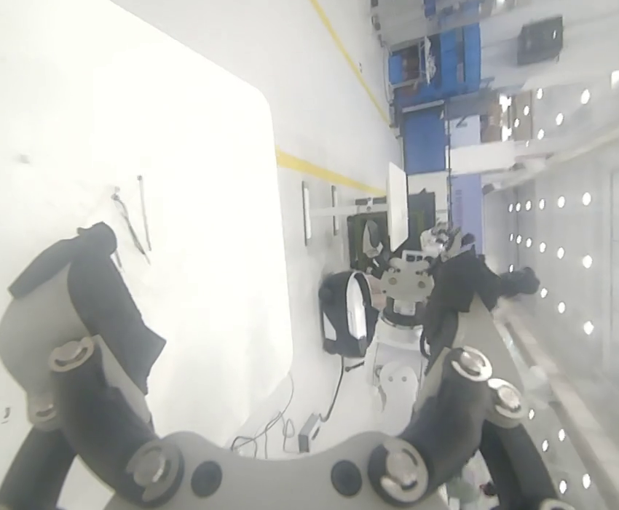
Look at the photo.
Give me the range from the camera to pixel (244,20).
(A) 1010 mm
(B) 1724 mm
B

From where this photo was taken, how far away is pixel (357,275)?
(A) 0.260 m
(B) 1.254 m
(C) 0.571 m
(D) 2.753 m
D

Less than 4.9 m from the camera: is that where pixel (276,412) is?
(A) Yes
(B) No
A

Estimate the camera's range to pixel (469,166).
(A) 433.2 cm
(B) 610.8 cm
B

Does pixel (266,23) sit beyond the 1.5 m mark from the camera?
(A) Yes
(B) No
A

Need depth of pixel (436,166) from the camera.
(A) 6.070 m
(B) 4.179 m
A

